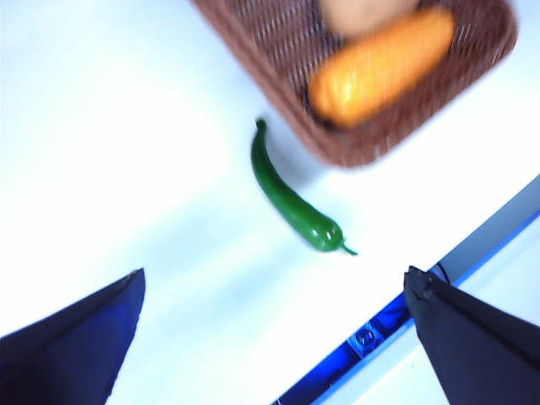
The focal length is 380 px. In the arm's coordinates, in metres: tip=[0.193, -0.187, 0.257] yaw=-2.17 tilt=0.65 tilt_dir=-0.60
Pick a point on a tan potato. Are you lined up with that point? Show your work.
Tan potato: at (351, 18)
Going straight down, the gripper lands at: (278, 304)
Error right in the image ≈ 0.064 m
Error up in the image ≈ 0.229 m
Image right, in the arm's axes = (cos(yaw), sin(yaw)) = (cos(-2.17), sin(-2.17)) = (-0.564, -0.826)
Image up, in the arm's axes = (-sin(yaw), cos(yaw)) = (0.826, -0.564)
Move = error right · image right + error up · image up = 0.064 · (-0.564, -0.826) + 0.229 · (0.826, -0.564) = (0.153, -0.182) m
Target = tip + move = (0.193, -0.187) + (0.153, -0.182) = (0.346, -0.369) m
Distance to move = √(0.153² + (-0.182)²) = 0.238 m
Lined up (within 0.02 m)? 0.238 ≥ 0.02, so no
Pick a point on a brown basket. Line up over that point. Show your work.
Brown basket: at (278, 37)
Going straight down, the gripper lands at: (278, 304)
Error right in the image ≈ 0.003 m
Error up in the image ≈ 0.246 m
Image right, in the arm's axes = (cos(yaw), sin(yaw)) = (cos(-2.17), sin(-2.17)) = (-0.564, -0.826)
Image up, in the arm's axes = (-sin(yaw), cos(yaw)) = (0.826, -0.564)
Move = error right · image right + error up · image up = 0.003 · (-0.564, -0.826) + 0.246 · (0.826, -0.564) = (0.202, -0.141) m
Target = tip + move = (0.193, -0.187) + (0.202, -0.141) = (0.395, -0.328) m
Distance to move = √(0.202² + (-0.141)²) = 0.246 m
Lined up to begin with (within 0.02 m)? 0.246 ≥ 0.02, so no
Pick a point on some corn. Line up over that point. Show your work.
Corn: at (366, 76)
Going straight down, the gripper lands at: (278, 304)
Error right in the image ≈ 0.069 m
Error up in the image ≈ 0.163 m
Image right, in the arm's axes = (cos(yaw), sin(yaw)) = (cos(-2.17), sin(-2.17)) = (-0.564, -0.826)
Image up, in the arm's axes = (-sin(yaw), cos(yaw)) = (0.826, -0.564)
Move = error right · image right + error up · image up = 0.069 · (-0.564, -0.826) + 0.163 · (0.826, -0.564) = (0.096, -0.149) m
Target = tip + move = (0.193, -0.187) + (0.096, -0.149) = (0.289, -0.336) m
Distance to move = √(0.096² + (-0.149)²) = 0.177 m
Lined up to begin with (within 0.02 m)? 0.177 ≥ 0.02, so no
